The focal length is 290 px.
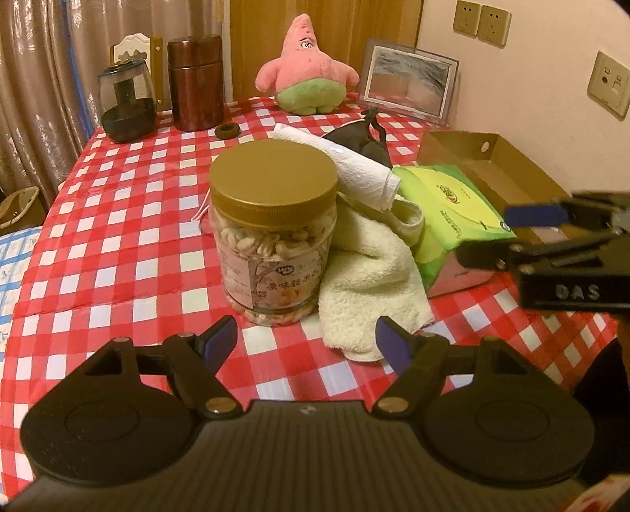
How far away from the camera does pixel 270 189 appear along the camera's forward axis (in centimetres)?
18.0

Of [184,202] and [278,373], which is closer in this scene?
[278,373]

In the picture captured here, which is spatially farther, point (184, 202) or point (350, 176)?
point (184, 202)

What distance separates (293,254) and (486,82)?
1.965 ft

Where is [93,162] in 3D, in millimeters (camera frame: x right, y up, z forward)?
(-404, 164, 432)

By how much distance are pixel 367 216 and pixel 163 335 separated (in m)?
0.216

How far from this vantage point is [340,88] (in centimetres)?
55.1

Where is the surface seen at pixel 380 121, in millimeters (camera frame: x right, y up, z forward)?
(160, 278, 583)

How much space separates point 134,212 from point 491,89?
2.291 feet

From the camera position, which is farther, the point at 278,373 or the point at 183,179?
the point at 183,179

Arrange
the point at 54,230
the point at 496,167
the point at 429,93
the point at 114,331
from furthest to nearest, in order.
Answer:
the point at 429,93 > the point at 496,167 > the point at 54,230 > the point at 114,331

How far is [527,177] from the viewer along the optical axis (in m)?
0.426

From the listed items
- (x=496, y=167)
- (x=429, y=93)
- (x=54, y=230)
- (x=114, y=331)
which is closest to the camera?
(x=114, y=331)

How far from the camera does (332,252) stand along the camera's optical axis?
266 mm

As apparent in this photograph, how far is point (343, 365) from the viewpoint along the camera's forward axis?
0.769ft

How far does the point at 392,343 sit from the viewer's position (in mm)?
114

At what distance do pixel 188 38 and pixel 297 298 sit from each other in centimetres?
53.2

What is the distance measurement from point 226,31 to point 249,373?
0.672 m

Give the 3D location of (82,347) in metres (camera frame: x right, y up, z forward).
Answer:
(-0.220, -0.096, 0.214)

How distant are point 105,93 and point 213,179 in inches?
18.41

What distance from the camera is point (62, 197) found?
36.2 centimetres

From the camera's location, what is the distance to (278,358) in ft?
0.779

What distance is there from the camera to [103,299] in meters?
0.256
